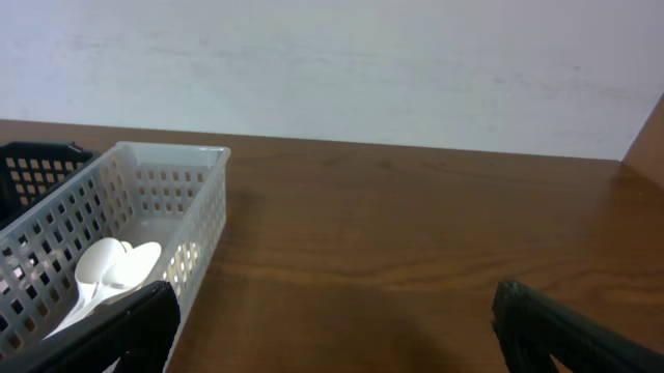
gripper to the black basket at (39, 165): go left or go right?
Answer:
Left
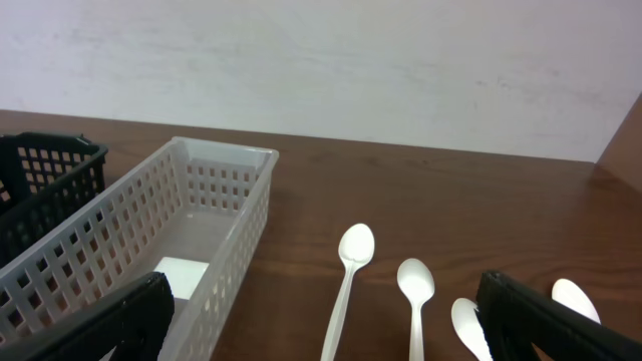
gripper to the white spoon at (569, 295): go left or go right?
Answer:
Right
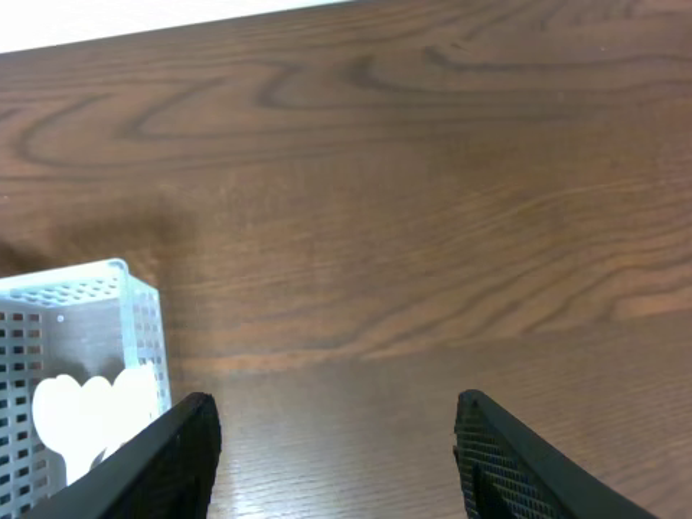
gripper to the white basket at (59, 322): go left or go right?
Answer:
Left
